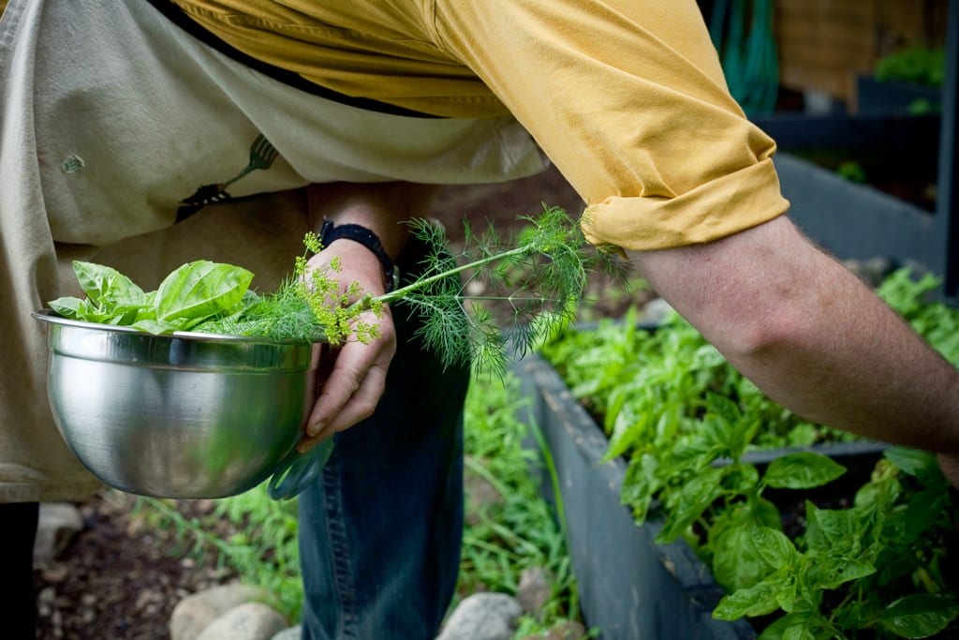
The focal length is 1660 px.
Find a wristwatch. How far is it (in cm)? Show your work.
Position in the image: (366, 242)
Opposite edges: (324, 220), (399, 275)
Span in the image = sqrt((399 - 324)^2 + (275 - 220)^2) = 93 px
True span ≈ 7.9 cm
Distance = focal length * true span / span in the image = 1660 * 7.9 / 93 = 141.0 cm
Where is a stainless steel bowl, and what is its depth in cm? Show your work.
Position in the image: (177, 406)
Opposite edges: (47, 391), (304, 422)
Span in the image = sqrt((304 - 47)^2 + (422 - 391)^2) = 259 px
True span ≈ 17.9 cm
Distance = focal length * true span / span in the image = 1660 * 17.9 / 259 = 114.7 cm
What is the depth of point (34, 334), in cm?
131.7
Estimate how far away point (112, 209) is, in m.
1.386
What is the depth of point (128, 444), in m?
1.147
